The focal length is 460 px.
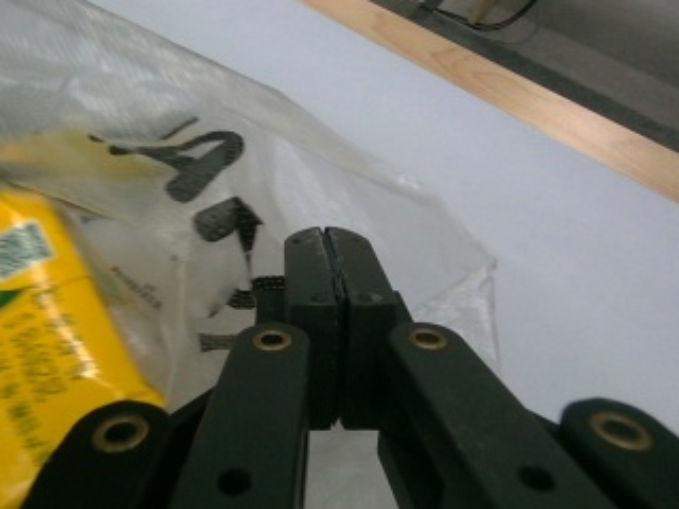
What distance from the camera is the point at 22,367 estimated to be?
0.066 meters

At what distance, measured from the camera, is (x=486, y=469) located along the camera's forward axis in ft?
0.157

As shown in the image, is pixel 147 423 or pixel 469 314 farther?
pixel 469 314

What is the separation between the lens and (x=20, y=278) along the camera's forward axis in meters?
0.072

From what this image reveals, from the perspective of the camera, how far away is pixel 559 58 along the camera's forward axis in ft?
4.491

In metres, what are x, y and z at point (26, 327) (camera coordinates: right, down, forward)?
(-0.050, 0.012, 0.069)

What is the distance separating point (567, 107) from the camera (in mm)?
303

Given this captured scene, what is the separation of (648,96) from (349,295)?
156.5cm

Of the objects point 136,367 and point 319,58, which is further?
point 319,58

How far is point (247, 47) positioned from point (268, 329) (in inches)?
9.33

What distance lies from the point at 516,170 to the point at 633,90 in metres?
1.367

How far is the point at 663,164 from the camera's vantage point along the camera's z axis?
289mm

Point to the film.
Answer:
[272,136]

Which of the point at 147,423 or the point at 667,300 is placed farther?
the point at 667,300

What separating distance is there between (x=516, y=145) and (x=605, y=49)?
1.440 m

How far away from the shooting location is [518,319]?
0.201 meters

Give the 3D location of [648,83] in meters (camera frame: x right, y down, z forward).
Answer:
(0.850, -0.474, 1.355)

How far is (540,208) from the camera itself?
234 millimetres
